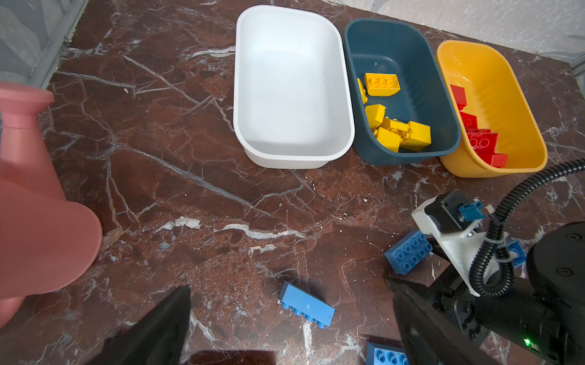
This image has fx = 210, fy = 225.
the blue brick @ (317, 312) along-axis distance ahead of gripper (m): 0.09
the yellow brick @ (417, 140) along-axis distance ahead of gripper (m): 0.27
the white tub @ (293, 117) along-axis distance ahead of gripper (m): 0.29
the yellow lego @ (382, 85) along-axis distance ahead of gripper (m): 0.35
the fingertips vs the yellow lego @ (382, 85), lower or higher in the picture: lower
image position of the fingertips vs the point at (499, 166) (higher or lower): lower
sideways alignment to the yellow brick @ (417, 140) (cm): right by 21
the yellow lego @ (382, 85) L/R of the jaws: right
